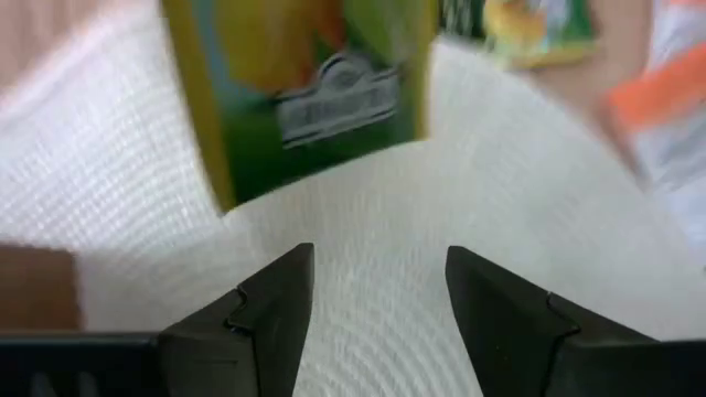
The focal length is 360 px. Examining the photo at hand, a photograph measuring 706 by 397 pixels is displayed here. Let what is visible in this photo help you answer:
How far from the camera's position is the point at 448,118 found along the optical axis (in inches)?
6.03

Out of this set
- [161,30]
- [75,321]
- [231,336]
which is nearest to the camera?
[231,336]

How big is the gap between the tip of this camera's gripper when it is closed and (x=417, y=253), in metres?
0.034

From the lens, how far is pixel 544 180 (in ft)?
0.487

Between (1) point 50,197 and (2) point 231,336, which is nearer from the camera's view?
(2) point 231,336

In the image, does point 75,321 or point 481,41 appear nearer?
point 75,321

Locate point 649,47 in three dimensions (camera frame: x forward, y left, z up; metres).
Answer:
(0.165, -0.137, 0.072)

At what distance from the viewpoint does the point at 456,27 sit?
164 mm

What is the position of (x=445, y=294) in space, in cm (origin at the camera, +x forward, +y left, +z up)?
(13.7, -3.5, -3.6)

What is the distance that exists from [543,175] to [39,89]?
218 millimetres

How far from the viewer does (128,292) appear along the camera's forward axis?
5.31 inches

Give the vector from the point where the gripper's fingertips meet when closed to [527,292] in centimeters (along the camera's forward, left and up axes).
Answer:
(-3.4, -2.6, 0.0)

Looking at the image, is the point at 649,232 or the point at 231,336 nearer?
the point at 231,336

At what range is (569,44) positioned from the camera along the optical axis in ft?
0.536

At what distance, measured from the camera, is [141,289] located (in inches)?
5.33

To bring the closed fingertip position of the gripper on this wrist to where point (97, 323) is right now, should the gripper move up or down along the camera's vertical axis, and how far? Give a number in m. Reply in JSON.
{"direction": "down", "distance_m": 0.027}

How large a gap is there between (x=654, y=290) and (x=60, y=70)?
26.4 cm

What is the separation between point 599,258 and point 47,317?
213 millimetres

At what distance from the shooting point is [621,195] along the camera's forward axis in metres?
0.148

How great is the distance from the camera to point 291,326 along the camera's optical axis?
7.8 centimetres

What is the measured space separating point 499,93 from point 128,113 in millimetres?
160

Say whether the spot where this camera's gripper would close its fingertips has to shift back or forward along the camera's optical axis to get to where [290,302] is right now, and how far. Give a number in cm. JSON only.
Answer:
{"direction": "back", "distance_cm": 3.4}

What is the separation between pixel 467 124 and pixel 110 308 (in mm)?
159

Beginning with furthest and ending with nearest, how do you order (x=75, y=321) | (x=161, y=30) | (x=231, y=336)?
(x=161, y=30), (x=75, y=321), (x=231, y=336)

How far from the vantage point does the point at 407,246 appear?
0.462 ft

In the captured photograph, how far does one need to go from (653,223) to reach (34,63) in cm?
27.5

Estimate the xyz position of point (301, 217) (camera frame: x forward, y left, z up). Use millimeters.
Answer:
(143, 21, -7)
